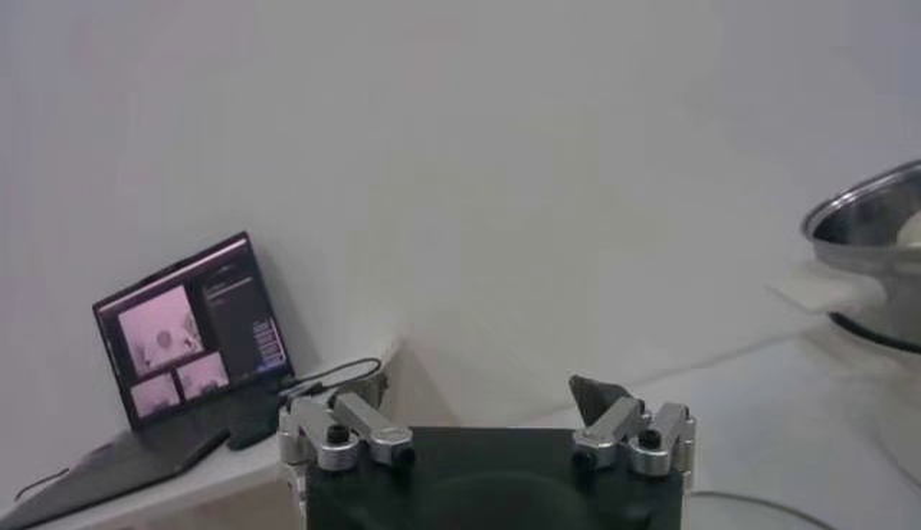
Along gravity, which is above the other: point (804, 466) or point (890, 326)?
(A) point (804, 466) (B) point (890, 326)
B
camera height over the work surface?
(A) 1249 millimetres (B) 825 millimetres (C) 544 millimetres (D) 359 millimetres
D
